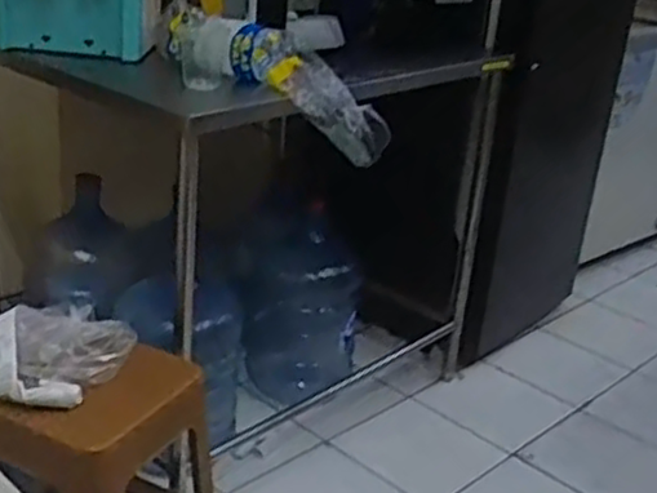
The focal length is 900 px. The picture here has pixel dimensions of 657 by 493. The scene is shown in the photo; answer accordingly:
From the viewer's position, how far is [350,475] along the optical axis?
1821 mm

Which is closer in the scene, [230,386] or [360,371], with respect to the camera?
[230,386]

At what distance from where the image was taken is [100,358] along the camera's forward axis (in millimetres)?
1268

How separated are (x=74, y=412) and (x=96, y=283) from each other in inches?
24.94

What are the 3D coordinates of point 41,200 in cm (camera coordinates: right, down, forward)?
(-60.8, -9.7, 187.8)

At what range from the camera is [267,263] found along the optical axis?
1966 millimetres

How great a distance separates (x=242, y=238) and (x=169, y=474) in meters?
0.615

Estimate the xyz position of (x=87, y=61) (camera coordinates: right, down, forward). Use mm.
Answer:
(-414, -318, 1523)

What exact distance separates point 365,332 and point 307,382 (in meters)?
0.169

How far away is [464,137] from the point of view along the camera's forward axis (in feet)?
7.030

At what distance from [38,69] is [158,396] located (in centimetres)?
65.7

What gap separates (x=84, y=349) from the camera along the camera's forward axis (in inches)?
49.63

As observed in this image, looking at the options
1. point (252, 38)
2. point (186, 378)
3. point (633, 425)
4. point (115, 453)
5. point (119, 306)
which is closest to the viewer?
point (115, 453)

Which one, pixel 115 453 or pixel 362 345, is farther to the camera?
pixel 362 345

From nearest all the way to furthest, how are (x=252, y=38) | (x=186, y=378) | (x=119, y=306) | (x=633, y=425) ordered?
1. (x=186, y=378)
2. (x=252, y=38)
3. (x=119, y=306)
4. (x=633, y=425)

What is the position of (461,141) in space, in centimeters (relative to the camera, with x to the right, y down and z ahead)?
(31.6, -25.1, 215.6)

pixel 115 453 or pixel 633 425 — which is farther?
pixel 633 425

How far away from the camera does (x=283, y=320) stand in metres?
1.971

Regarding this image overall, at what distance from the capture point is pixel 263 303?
197.6cm

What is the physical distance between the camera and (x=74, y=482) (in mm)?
1152

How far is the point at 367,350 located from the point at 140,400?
2.661 ft

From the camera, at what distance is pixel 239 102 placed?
147.3 cm

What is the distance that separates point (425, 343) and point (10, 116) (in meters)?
1.025
